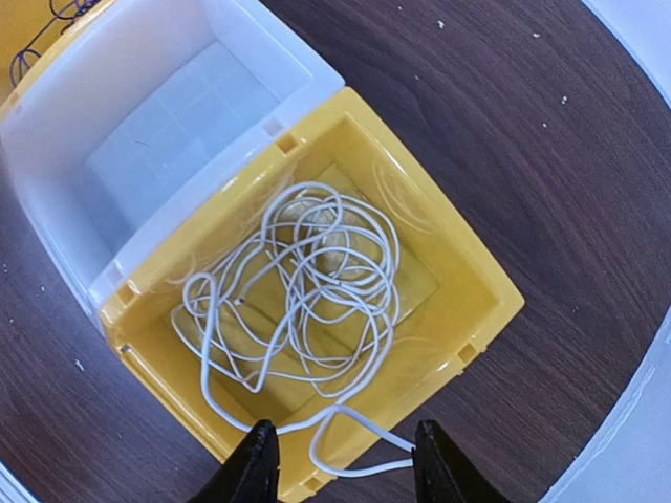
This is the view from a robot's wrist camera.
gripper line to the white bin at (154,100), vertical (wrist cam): up: 9.8 centimetres
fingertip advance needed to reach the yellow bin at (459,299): 8.2 centimetres
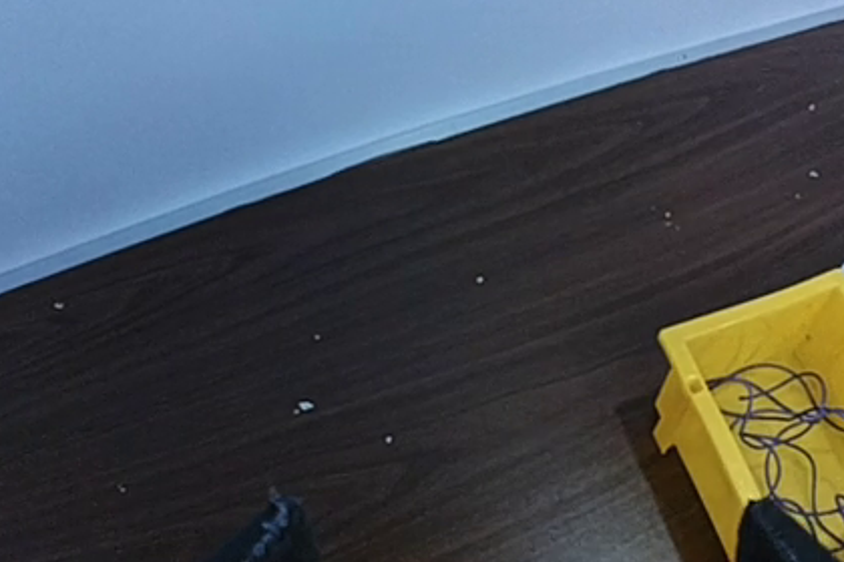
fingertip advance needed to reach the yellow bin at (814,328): 23.8 centimetres
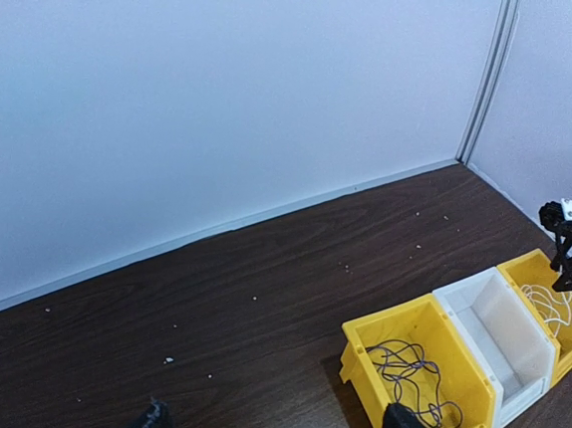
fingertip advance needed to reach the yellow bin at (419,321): 23.9 centimetres
